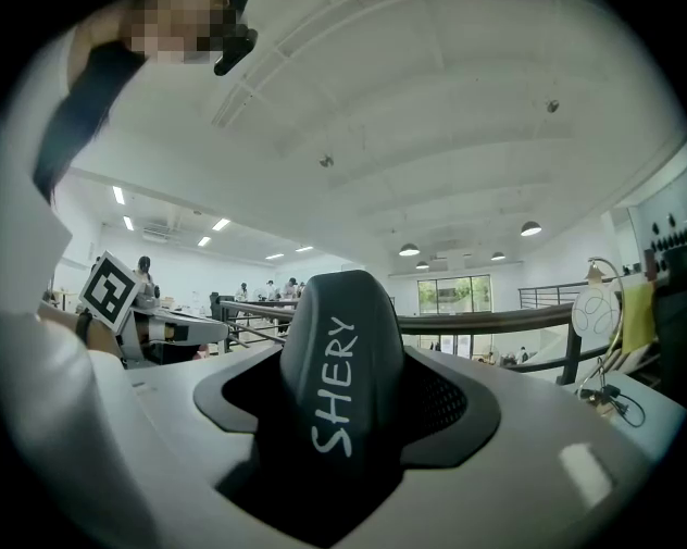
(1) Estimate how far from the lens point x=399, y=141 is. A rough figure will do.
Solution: 2.2 m
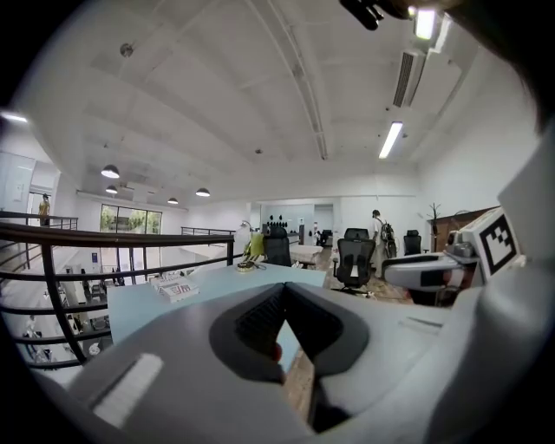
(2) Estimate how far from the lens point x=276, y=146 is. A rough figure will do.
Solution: 3.6 m
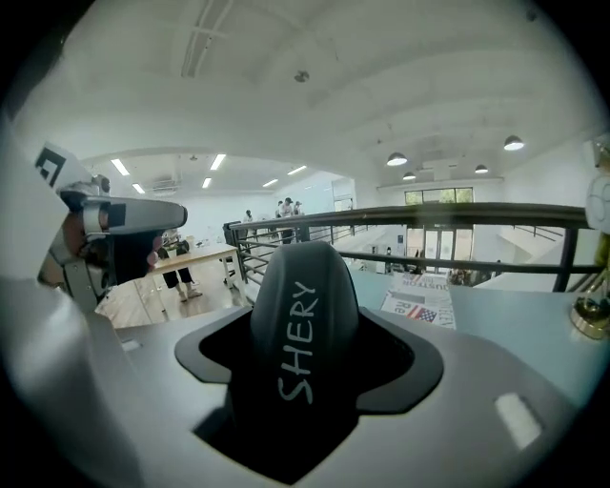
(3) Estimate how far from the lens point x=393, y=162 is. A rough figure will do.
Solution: 3.0 m
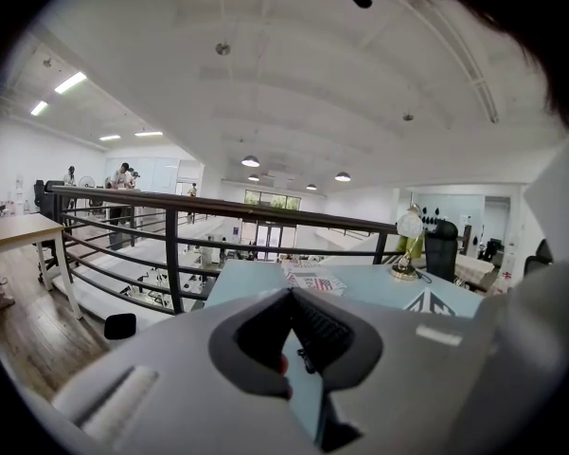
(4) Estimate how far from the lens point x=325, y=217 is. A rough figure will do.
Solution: 0.8 m
